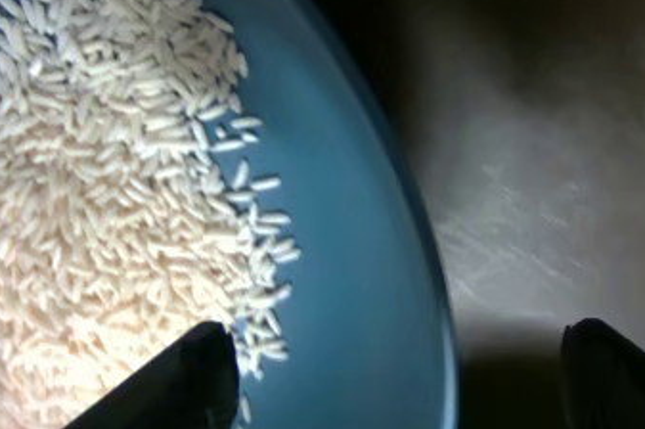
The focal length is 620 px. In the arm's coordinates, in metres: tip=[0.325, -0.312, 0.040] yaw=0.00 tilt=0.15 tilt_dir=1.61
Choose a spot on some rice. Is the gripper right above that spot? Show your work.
Rice: at (67, 244)
Spot straight below the gripper: (389, 259)
Gap right in the picture ≈ -0.068 m
Gap up in the picture ≈ -0.002 m
Picture right, in the arm's axes = (cos(yaw), sin(yaw)) = (cos(0.00), sin(0.00)) = (1.000, 0.000)
Picture up, in the arm's axes = (-sin(yaw), cos(yaw)) = (0.000, 1.000)
Move = gap right * picture right + gap up * picture up = -0.068 * (1.000, 0.000) + (-0.002) * (0.000, 1.000) = (-0.068, -0.002) m
Goal = tip + move = (0.325, -0.312) + (-0.068, -0.002) = (0.257, -0.314) m
Distance to move = sqrt((-0.068)^2 + (-0.002)^2) = 0.068 m
Lined up (within 0.02 m)? 0.068 >= 0.02, so no
